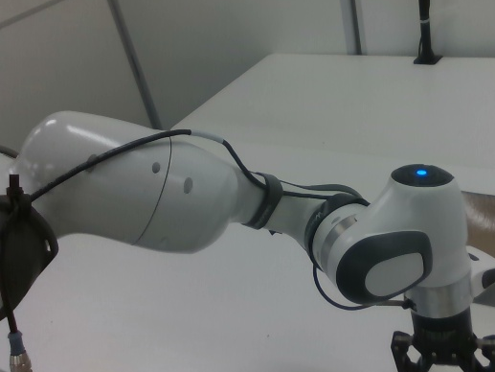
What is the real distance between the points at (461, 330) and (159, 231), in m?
0.404
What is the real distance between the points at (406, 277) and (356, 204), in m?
0.108
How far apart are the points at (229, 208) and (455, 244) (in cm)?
26.6
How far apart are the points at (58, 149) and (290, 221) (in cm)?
30.4
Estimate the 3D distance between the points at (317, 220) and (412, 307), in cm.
16.0
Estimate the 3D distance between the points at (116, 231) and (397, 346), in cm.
43.1
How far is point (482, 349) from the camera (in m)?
0.749
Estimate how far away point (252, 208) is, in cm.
66.9
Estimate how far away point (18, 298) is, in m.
0.457
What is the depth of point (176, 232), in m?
0.519
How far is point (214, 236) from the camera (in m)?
0.553
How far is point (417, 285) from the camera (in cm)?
68.5
